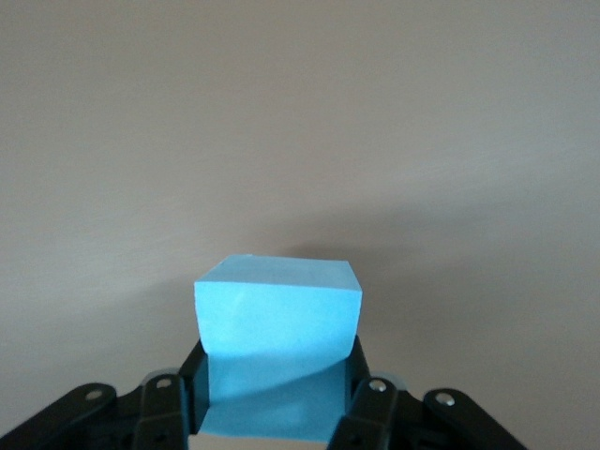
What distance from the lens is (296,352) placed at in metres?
0.14

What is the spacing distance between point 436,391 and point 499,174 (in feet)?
0.75

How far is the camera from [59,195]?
252mm

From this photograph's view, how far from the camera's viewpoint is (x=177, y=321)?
0.833ft

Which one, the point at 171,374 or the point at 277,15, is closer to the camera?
the point at 171,374

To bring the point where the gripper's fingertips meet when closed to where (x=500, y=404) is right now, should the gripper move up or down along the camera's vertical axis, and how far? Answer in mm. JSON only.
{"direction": "down", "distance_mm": 71}

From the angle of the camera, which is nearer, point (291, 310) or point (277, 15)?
point (291, 310)

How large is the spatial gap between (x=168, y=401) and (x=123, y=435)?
0.050 feet

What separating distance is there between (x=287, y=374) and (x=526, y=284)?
0.23m

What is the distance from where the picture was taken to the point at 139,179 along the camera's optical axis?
25.8 centimetres

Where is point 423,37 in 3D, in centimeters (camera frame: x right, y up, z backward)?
(9.6, 15.3, -28.7)

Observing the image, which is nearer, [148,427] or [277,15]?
[148,427]

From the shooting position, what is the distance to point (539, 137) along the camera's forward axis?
0.29 m

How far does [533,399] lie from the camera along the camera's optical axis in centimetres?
27.5

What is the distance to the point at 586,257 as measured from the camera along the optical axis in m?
0.29

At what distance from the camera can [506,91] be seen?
291 mm

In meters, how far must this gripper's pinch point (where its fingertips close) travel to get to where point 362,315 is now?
0.12

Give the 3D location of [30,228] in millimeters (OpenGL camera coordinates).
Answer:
(-188, 1, -248)

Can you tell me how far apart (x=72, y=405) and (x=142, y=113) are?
0.21 metres

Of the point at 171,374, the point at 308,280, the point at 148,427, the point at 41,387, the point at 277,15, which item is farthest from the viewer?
the point at 277,15

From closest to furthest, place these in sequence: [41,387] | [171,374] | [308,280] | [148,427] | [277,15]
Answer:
[148,427], [171,374], [308,280], [41,387], [277,15]

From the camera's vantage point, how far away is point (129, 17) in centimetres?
26.5

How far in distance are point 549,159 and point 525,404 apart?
193 millimetres

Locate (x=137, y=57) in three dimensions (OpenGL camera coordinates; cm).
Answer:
(-12.1, 12.5, -26.4)

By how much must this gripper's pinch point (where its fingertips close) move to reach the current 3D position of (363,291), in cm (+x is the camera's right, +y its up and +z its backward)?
(5.5, 1.6, -10.4)

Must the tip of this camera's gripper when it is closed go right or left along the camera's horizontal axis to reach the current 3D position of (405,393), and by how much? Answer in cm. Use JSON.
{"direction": "right", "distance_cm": 4.4}

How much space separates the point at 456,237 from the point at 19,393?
1.069 ft
